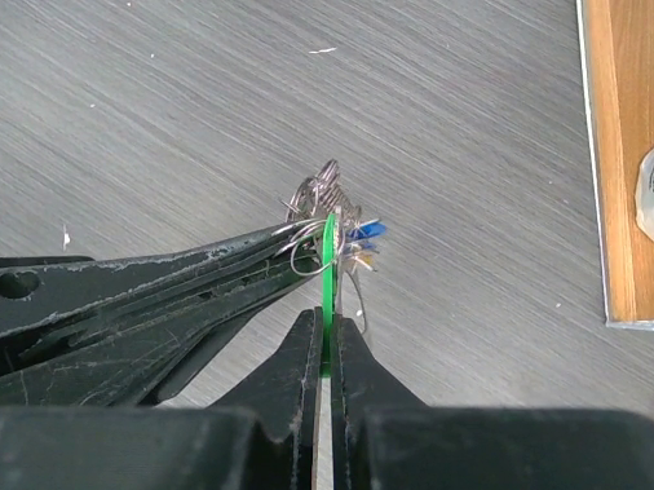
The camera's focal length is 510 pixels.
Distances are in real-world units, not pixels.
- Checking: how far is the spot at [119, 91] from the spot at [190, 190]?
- 11.7 centimetres
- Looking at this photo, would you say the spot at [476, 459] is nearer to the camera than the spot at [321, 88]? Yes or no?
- Yes.
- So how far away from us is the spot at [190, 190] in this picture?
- Estimated at 46.4 centimetres.
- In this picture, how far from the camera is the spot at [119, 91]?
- The spot at [119, 91] sits about 47.7 centimetres away.
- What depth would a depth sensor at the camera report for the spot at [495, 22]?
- Roughly 45.7 centimetres from the viewpoint.
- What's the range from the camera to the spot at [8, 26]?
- About 49.0 centimetres.
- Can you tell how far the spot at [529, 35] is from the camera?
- The spot at [529, 35] sits about 45.4 centimetres away.
